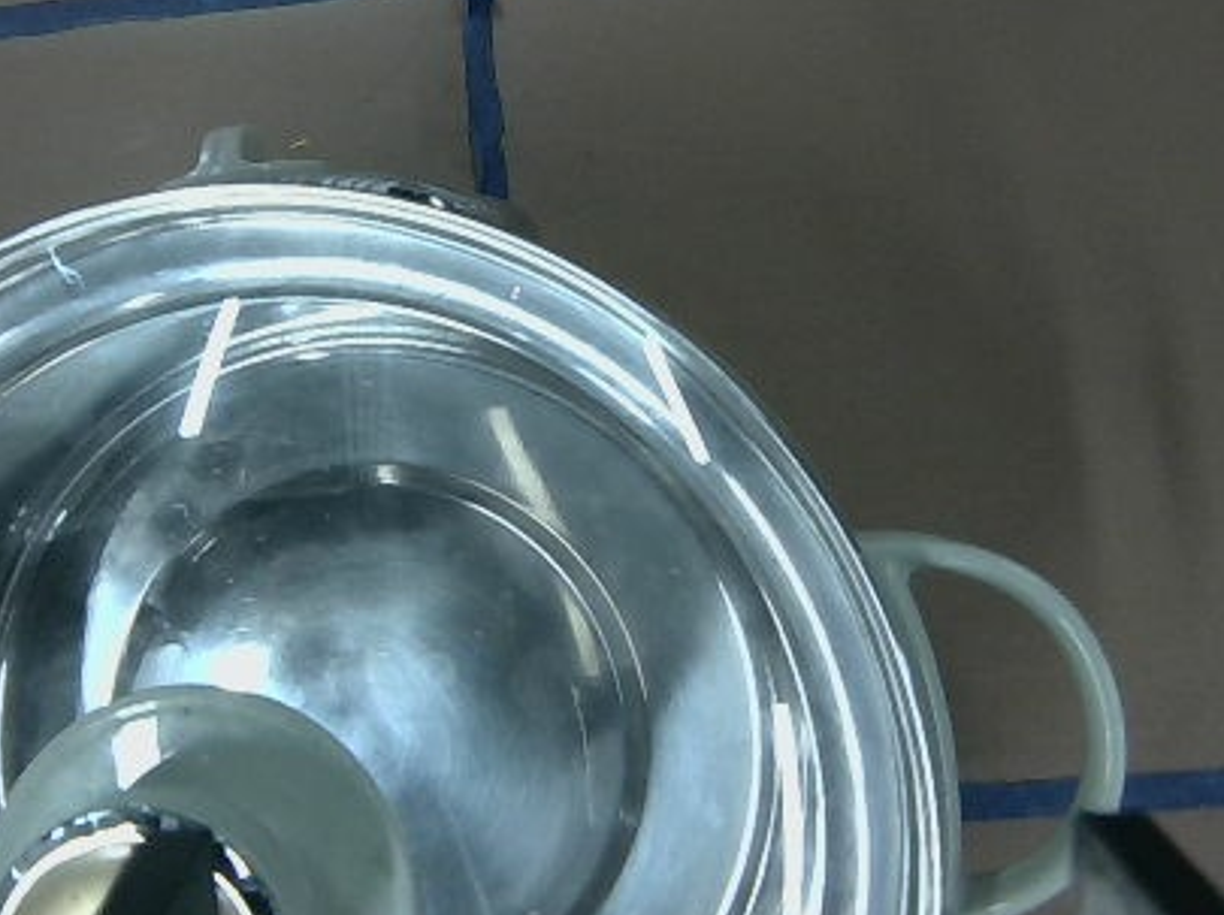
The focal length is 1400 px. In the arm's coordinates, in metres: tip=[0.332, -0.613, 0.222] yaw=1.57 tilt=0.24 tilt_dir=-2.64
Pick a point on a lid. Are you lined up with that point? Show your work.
Lid: at (497, 496)
Going straight down, the gripper lands at: (672, 681)
Offset right in the image ≈ -0.041 m
Offset up in the image ≈ 0.043 m
Image right, in the arm's axes = (cos(yaw), sin(yaw)) = (cos(1.57), sin(1.57)) = (0.001, 1.000)
Image up, in the arm's axes = (-sin(yaw), cos(yaw)) = (-1.000, 0.001)
Move = offset right × image right + offset up × image up = -0.041 × (0.001, 1.000) + 0.043 × (-1.000, 0.001) = (-0.043, -0.041) m
New position = tip + move = (0.332, -0.613) + (-0.043, -0.041) = (0.289, -0.654) m
Length of the move = √((-0.043)² + (-0.041)²) = 0.059 m
Lined up (within 0.02 m)? 0.059 ≥ 0.02, so no
